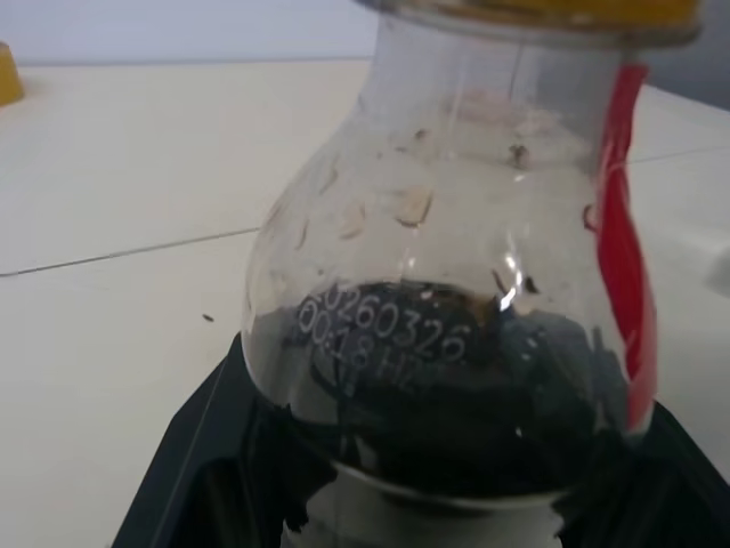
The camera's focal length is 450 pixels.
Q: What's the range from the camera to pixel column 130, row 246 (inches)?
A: 9.4 in.
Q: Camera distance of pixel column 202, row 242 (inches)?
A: 9.5 in.
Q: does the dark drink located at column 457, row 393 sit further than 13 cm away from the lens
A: No.
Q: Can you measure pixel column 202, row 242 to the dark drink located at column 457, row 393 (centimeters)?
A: 20.0 cm.
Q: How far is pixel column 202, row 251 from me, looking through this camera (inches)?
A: 9.3 in.
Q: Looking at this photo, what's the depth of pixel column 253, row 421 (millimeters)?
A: 65 mm.
